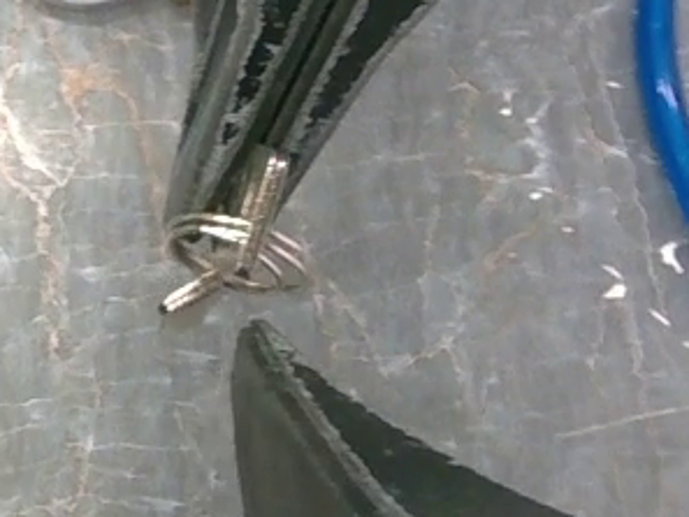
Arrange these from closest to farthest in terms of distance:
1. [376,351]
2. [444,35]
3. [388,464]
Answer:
[388,464]
[376,351]
[444,35]

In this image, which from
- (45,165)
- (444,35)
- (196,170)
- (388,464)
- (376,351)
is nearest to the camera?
(388,464)

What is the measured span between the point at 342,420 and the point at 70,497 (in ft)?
0.728

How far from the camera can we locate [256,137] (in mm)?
140

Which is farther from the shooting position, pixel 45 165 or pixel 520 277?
pixel 520 277

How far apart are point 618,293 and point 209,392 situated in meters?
0.147

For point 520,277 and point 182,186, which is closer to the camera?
point 182,186

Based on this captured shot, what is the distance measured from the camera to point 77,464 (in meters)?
0.306

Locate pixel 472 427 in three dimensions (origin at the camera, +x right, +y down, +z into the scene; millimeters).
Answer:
(39, 55, 350)

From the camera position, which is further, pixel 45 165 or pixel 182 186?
pixel 45 165

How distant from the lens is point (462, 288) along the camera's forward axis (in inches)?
14.09

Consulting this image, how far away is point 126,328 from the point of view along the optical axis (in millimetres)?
318

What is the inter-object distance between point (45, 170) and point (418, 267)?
0.426ft

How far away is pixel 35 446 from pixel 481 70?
0.203 meters

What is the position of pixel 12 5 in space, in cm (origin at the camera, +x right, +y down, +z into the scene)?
(-11.1, -8.6, 32.4)

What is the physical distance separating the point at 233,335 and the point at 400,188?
3.07 inches

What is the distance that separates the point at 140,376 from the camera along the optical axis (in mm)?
317

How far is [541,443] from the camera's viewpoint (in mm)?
357

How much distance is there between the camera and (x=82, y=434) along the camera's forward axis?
1.010ft

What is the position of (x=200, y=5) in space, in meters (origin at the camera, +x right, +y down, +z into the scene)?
(-0.023, -0.041, 0.162)

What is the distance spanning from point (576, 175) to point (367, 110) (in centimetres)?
7.8

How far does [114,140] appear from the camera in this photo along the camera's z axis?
327mm

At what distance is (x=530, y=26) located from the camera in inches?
15.12
